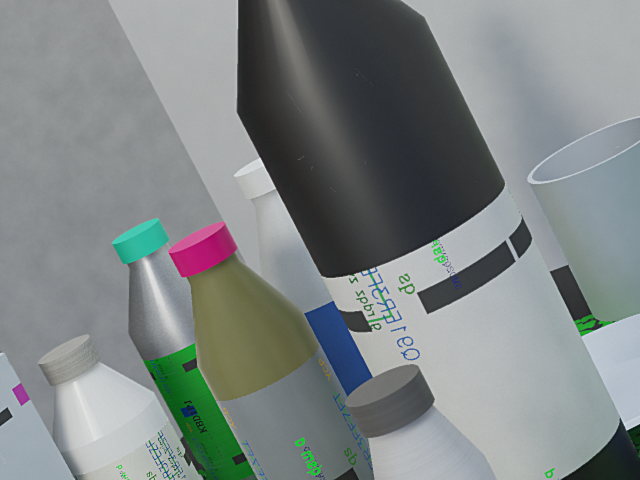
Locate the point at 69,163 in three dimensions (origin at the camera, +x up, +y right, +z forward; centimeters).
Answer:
(16.7, -54.6, 421.4)

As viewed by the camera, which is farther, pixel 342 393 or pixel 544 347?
pixel 342 393

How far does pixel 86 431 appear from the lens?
98.1 centimetres

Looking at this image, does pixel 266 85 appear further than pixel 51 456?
No

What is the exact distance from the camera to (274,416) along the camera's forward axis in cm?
89.2

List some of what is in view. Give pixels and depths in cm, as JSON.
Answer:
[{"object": "bottle", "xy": [109, 420], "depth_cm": 98.1}]

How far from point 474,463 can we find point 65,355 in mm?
343

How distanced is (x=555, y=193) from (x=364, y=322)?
0.300m

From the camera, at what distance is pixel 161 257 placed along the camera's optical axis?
1089 mm

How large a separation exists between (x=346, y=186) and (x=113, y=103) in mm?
3490

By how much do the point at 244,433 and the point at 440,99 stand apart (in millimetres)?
207

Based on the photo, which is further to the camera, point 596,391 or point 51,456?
point 51,456

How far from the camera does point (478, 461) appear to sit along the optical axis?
0.699 meters

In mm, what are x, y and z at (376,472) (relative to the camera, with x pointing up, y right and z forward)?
(-84, 21, 702)

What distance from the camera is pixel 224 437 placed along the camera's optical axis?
1092 mm

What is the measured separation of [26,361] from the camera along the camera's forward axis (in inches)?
166.53

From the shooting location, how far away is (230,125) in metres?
1.448

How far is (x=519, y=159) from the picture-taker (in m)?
1.385
